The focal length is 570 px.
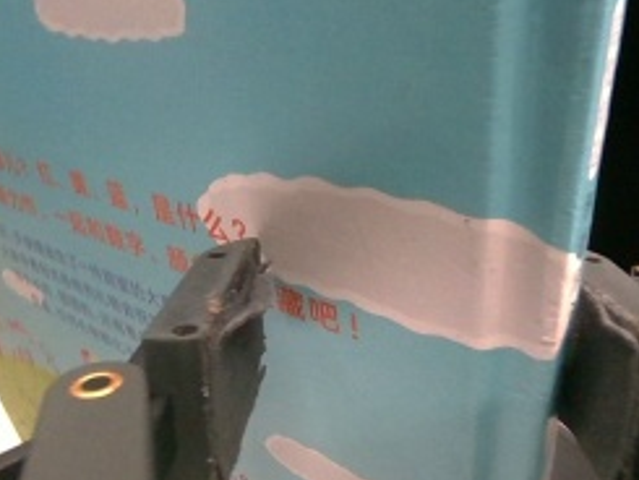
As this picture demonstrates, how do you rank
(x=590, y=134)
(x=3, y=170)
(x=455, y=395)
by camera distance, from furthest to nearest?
(x=3, y=170) → (x=455, y=395) → (x=590, y=134)

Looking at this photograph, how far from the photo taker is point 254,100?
8.6 cm

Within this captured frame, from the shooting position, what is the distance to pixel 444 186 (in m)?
0.07

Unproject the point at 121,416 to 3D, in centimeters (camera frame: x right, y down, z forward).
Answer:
(-2.2, 2.0, 6.3)

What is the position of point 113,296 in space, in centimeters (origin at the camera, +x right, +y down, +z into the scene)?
(-6.1, 1.7, 17.0)

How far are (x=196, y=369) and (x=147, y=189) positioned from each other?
0.200ft

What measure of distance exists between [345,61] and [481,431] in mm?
57

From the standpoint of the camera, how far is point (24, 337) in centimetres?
22.9

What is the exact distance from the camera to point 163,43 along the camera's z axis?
0.09 metres

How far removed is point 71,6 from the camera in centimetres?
10.5

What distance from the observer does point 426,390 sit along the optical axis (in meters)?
0.09

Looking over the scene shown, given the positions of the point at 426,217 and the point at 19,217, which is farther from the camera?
the point at 19,217

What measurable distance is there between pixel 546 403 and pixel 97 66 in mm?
98

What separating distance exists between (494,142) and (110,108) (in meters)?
0.08

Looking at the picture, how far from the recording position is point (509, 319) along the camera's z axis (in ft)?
0.25

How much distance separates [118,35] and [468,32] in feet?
0.21

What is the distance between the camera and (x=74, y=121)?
0.13 metres

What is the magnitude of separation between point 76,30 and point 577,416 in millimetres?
109

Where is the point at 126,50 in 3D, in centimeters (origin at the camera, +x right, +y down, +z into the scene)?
(-3.3, -3.3, 10.0)

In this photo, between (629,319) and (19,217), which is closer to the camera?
(629,319)

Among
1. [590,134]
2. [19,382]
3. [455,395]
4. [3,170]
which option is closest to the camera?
[590,134]

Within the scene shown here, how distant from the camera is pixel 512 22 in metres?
0.06
